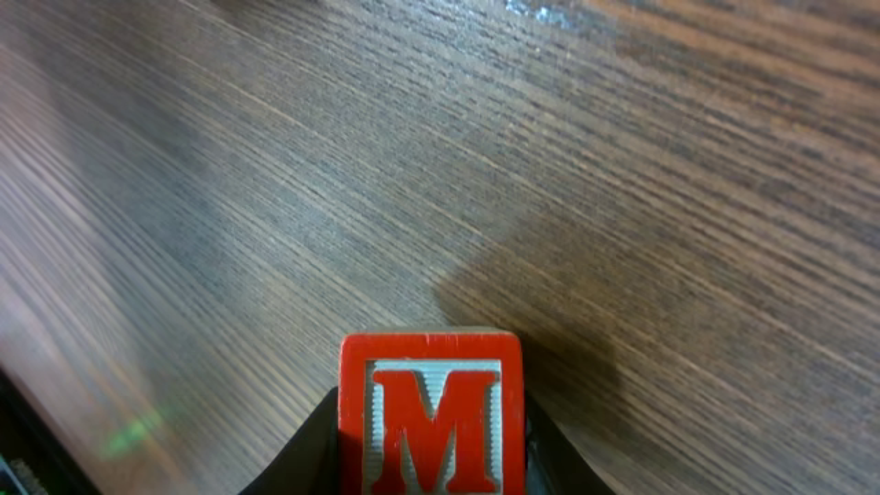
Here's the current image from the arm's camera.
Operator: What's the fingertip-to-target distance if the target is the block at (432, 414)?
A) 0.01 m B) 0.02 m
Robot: B
